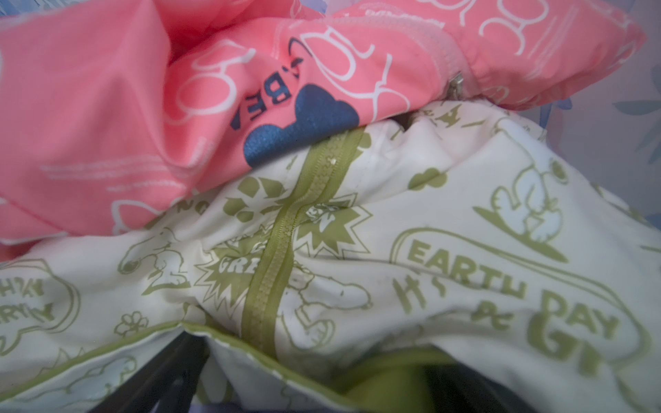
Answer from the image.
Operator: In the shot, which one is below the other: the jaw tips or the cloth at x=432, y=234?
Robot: The jaw tips
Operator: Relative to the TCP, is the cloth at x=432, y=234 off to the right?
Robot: Yep
